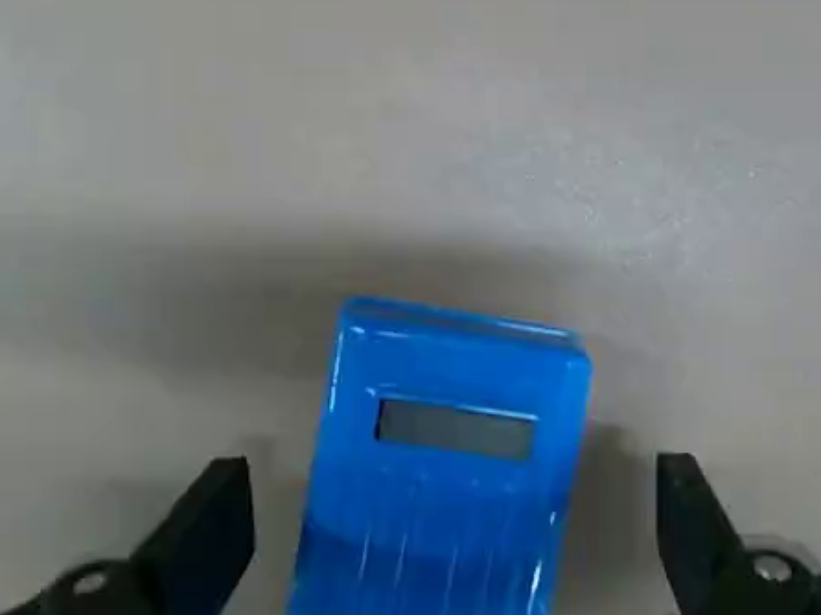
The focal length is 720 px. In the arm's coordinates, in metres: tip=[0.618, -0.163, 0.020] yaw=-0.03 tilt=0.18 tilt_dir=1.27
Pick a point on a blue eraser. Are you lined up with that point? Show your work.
Blue eraser: pixel (442, 461)
Going straight down, the gripper lands at: (460, 462)
Error right in the picture ≈ -0.003 m
Error up in the picture ≈ 0.005 m
Picture right, in the arm's axes = (cos(yaw), sin(yaw)) = (cos(-0.03), sin(-0.03)) = (1.000, -0.030)
Picture up, in the arm's axes = (-sin(yaw), cos(yaw)) = (0.030, 1.000)
Move = error right × picture right + error up × picture up = -0.003 × (1.000, -0.030) + 0.005 × (0.030, 1.000) = (-0.003, 0.005) m
Target = tip + move = (0.618, -0.163) + (-0.003, 0.005) = (0.615, -0.158) m
Distance to move = √((-0.003)² + 0.005²) = 0.006 m
Lined up (within 0.02 m)? 0.006 < 0.02, so yes
